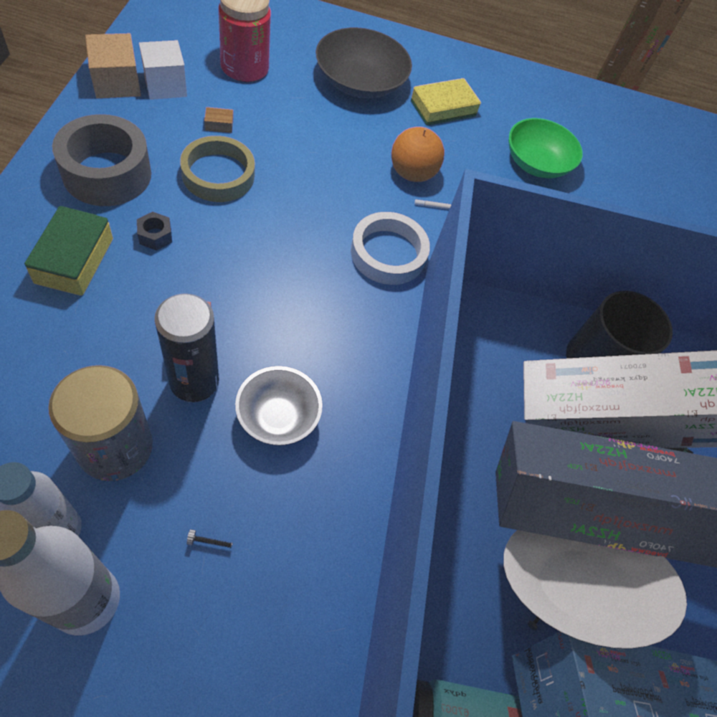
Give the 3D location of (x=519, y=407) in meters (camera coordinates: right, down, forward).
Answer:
(0.186, 0.057, 0.747)

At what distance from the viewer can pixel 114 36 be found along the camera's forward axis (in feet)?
2.905

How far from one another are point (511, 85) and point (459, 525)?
0.732 meters

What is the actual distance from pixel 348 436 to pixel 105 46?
0.629 m

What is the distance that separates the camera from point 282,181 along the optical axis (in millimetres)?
868

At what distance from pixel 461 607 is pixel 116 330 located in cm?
46.9

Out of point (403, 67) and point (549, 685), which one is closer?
point (549, 685)

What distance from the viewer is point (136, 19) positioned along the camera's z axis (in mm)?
986

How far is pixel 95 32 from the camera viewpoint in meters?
2.143

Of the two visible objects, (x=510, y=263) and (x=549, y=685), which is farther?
(x=510, y=263)

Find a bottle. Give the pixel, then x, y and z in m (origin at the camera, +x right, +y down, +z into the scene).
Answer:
[54,576], at (-0.206, 0.148, 0.440)

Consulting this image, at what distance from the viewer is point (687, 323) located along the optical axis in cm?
82.2

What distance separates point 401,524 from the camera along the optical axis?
0.577 meters

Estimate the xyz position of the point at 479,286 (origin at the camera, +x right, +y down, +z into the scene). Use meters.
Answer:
(0.154, -0.092, 0.826)

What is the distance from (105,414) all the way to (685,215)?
843mm

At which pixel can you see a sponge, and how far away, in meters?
(445, 101), 0.957 meters

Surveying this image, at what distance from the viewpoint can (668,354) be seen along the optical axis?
632 millimetres

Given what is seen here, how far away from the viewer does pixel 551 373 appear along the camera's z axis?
0.658 metres
